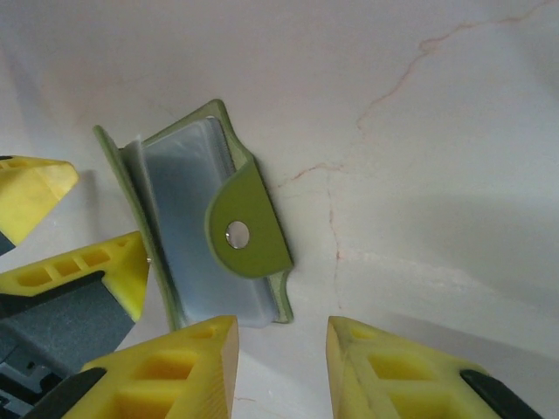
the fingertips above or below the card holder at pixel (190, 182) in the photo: below
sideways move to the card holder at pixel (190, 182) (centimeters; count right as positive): -4.1
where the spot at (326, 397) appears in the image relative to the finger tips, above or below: below
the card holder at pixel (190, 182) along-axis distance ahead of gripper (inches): 2.9
